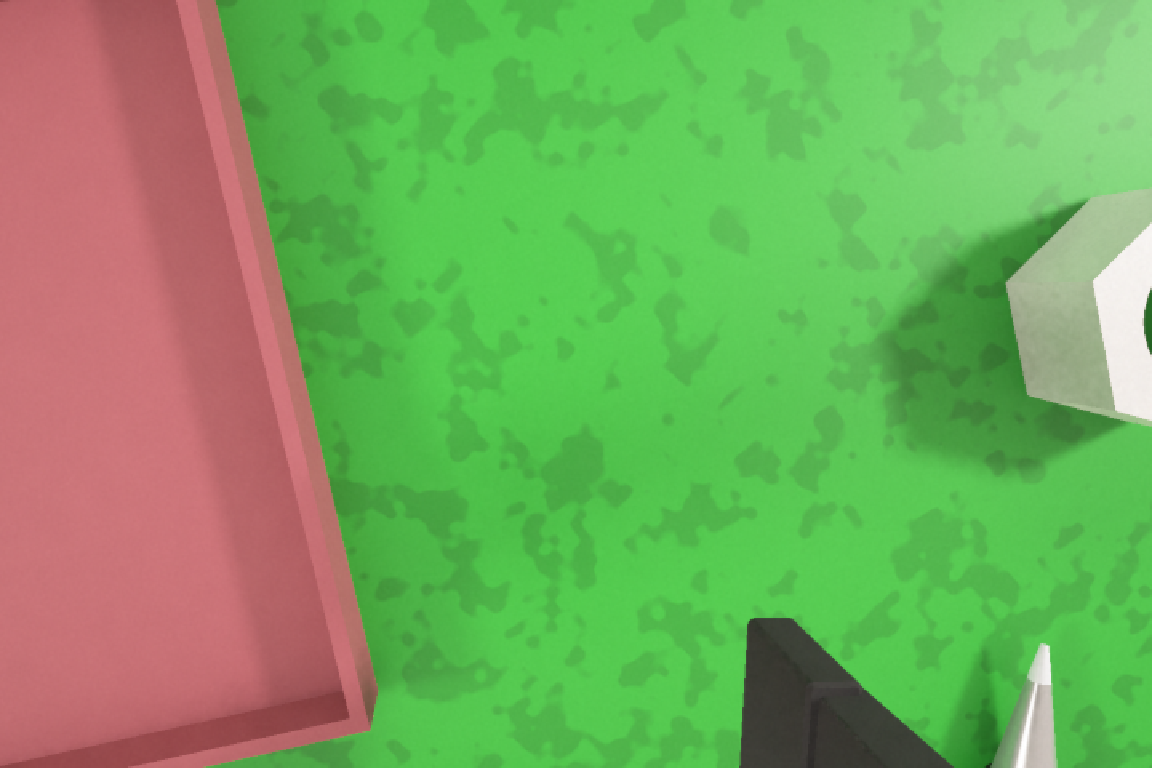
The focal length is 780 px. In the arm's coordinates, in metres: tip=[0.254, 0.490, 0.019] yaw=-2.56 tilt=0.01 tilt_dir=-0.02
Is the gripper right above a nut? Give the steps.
Nut: at (1101, 309)
Spot straight below the gripper: (395, 588)
Gap right in the image ~ 0.116 m
Gap up in the image ~ 0.055 m
Image right, in the arm's axes = (cos(yaw), sin(yaw)) = (cos(-2.56), sin(-2.56)) = (-0.836, -0.549)
Image up, in the arm's axes = (-sin(yaw), cos(yaw)) = (0.549, -0.836)
Move = gap right * image right + gap up * image up = 0.116 * (-0.836, -0.549) + 0.055 * (0.549, -0.836) = (-0.067, -0.110) m
New position = tip + move = (0.254, 0.490) + (-0.067, -0.110) = (0.187, 0.380) m
Length of the move = sqrt((-0.067)**2 + (-0.110)**2) = 0.129 m
Lined up (within 0.02 m)? 0.129 >= 0.02, so no
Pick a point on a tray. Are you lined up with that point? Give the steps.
Tray: at (71, 388)
Spot straight below the gripper: (395, 588)
Gap right in the image ~ -0.056 m
Gap up in the image ~ 0.038 m
Image right, in the arm's axes = (cos(yaw), sin(yaw)) = (cos(-2.56), sin(-2.56)) = (-0.836, -0.549)
Image up, in the arm's axes = (-sin(yaw), cos(yaw)) = (0.549, -0.836)
Move = gap right * image right + gap up * image up = -0.056 * (-0.836, -0.549) + 0.038 * (0.549, -0.836) = (0.068, -0.001) m
New position = tip + move = (0.254, 0.490) + (0.068, -0.001) = (0.322, 0.489) m
Length of the move = sqrt(0.068**2 + (-0.001)**2) = 0.068 m
Lined up (within 0.02 m)? 0.068 >= 0.02, so no
